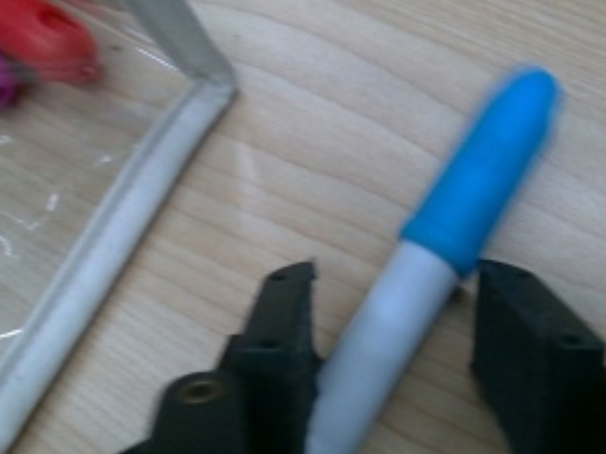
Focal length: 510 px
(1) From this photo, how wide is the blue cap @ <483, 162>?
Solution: 0.014 m
